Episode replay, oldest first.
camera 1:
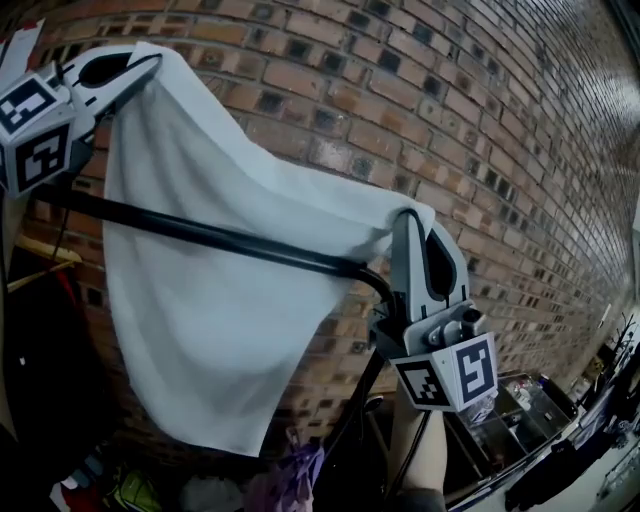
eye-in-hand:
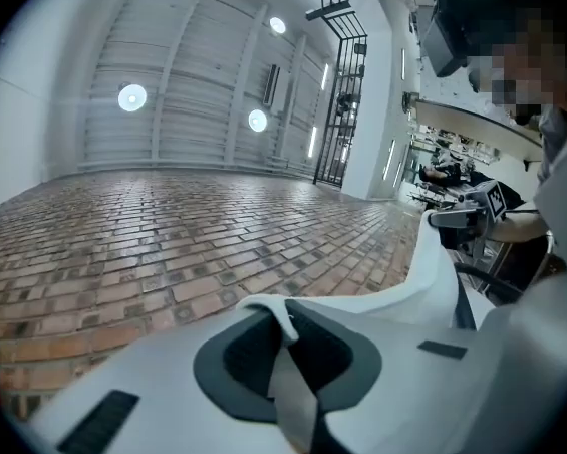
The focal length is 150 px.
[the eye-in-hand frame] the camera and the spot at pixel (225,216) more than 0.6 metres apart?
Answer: yes
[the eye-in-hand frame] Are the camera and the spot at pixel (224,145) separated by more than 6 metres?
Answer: no
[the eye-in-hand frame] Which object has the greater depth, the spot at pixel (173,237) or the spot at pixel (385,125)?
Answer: the spot at pixel (385,125)
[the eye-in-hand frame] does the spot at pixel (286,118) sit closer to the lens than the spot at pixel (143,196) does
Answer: no
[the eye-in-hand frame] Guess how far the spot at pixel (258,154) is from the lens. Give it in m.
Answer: approximately 4.43 metres
